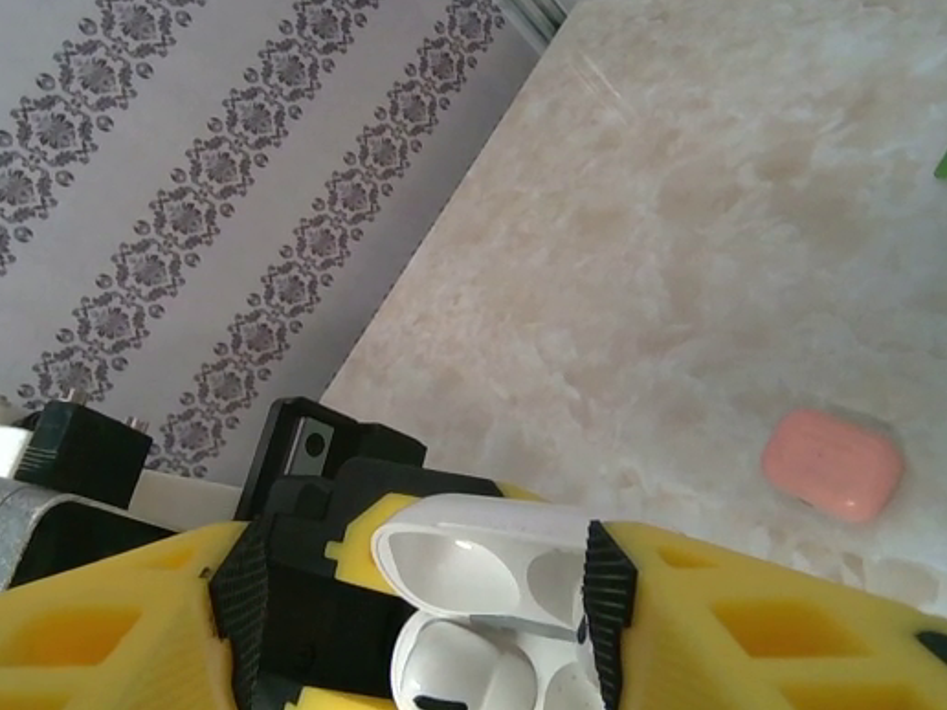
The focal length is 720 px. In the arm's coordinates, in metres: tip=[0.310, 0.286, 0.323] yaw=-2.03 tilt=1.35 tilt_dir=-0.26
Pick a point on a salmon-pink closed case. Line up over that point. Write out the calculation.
Salmon-pink closed case: at (830, 463)
Spot straight below the gripper: (553, 622)
Error right in the picture: about 0.006 m
Error up in the picture: about 0.149 m
Picture right, in the arm's axes = (cos(yaw), sin(yaw)) = (cos(-2.03), sin(-2.03)) = (-0.443, -0.896)
Picture up, in the arm's axes = (-sin(yaw), cos(yaw)) = (0.896, -0.443)
Move = error right * picture right + error up * picture up = 0.006 * (-0.443, -0.896) + 0.149 * (0.896, -0.443) = (0.131, -0.071) m
Goal = tip + move = (0.310, 0.286) + (0.131, -0.071) = (0.441, 0.215) m
Distance to move = sqrt(0.131^2 + (-0.071)^2) = 0.149 m
Lined up already (within 0.02 m)? 0.149 >= 0.02, so no
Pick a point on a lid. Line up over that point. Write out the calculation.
Lid: at (478, 542)
Spot straight below the gripper: (553, 622)
Error right in the picture: about -0.007 m
Error up in the picture: about 0.012 m
Picture right, in the arm's axes = (cos(yaw), sin(yaw)) = (cos(-2.03), sin(-2.03)) = (-0.443, -0.896)
Picture up, in the arm's axes = (-sin(yaw), cos(yaw)) = (0.896, -0.443)
Move = error right * picture right + error up * picture up = -0.007 * (-0.443, -0.896) + 0.012 * (0.896, -0.443) = (0.014, 0.001) m
Goal = tip + move = (0.310, 0.286) + (0.014, 0.001) = (0.324, 0.287) m
Distance to move = sqrt(0.014^2 + 0.001^2) = 0.014 m
Lined up already (within 0.02 m)? 0.014 < 0.02, so yes
